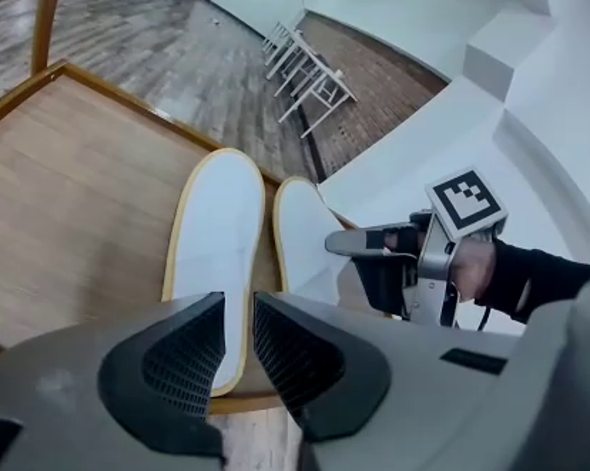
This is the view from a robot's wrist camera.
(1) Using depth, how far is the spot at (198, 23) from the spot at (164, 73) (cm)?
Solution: 219.5
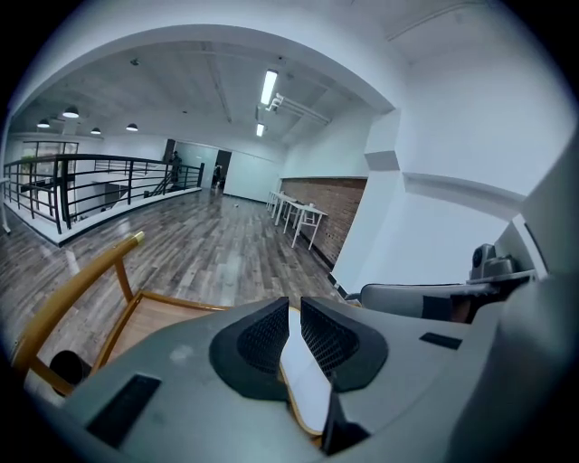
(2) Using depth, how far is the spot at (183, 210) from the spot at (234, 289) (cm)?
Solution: 262.5
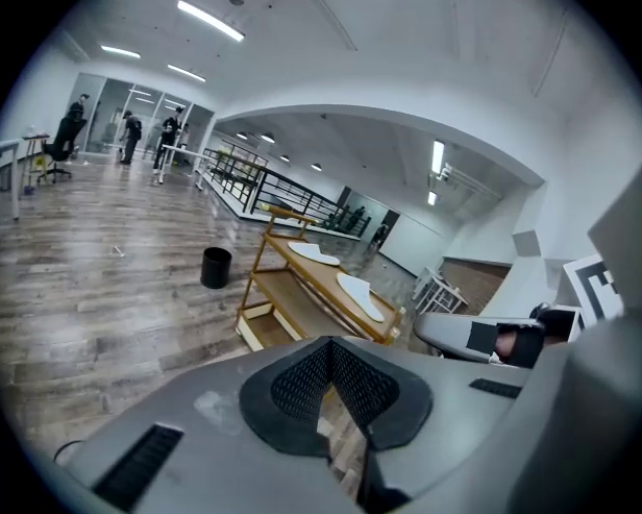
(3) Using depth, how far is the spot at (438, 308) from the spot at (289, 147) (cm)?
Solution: 722.9
